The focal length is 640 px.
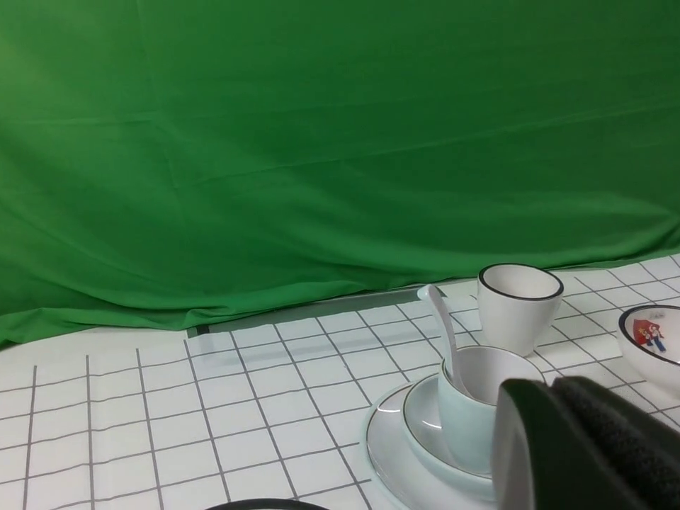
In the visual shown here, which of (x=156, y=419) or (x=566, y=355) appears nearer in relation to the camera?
(x=156, y=419)

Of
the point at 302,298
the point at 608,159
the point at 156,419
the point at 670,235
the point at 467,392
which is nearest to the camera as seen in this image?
the point at 467,392

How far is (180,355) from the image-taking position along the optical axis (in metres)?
0.621

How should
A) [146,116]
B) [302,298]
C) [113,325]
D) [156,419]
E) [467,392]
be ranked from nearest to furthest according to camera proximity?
1. [467,392]
2. [156,419]
3. [146,116]
4. [113,325]
5. [302,298]

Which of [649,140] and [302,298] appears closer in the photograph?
[302,298]

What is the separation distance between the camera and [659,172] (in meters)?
0.838

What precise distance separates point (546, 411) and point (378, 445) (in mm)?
414

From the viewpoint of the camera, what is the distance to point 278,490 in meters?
0.471

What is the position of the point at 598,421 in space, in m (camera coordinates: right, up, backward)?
(0.040, -0.026, -0.102)

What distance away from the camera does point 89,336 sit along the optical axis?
64.3cm

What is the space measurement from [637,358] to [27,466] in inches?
20.37

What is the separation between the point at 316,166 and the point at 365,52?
0.416ft

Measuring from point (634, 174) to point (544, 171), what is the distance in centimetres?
13.0

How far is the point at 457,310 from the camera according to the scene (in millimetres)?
724

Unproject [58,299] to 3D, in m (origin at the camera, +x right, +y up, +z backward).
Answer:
(-0.291, -0.047, -0.647)

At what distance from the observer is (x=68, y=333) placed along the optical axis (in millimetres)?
646

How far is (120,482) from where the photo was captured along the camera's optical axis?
0.470 m

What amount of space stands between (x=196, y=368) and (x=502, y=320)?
0.966ft

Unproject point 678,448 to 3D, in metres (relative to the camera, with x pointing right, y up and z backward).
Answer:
(0.049, -0.028, -0.096)

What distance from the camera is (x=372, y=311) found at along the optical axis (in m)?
0.714

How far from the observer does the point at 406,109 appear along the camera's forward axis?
69.8 cm

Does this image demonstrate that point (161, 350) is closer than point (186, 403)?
No

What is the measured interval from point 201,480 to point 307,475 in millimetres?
80
